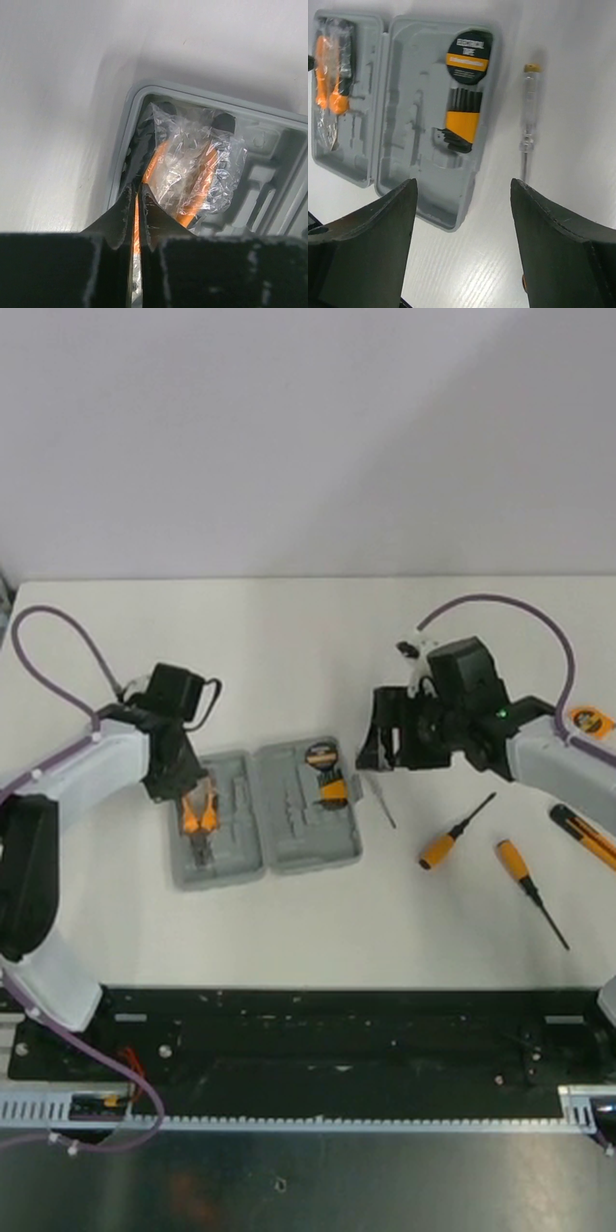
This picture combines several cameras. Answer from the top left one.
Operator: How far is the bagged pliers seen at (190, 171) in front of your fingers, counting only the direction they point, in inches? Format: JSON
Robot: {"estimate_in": 0.2}
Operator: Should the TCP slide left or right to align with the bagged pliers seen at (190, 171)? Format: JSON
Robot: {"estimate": "right"}
